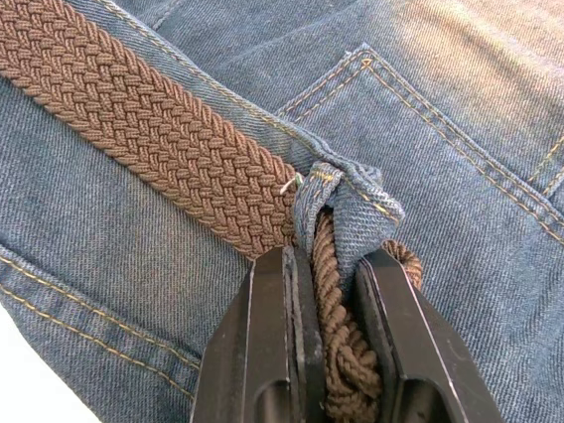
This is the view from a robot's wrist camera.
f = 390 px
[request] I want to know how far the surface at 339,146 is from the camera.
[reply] 13.0 centimetres
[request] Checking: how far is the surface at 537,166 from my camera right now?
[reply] 12.2 centimetres
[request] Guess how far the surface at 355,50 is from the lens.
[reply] 14.6 centimetres
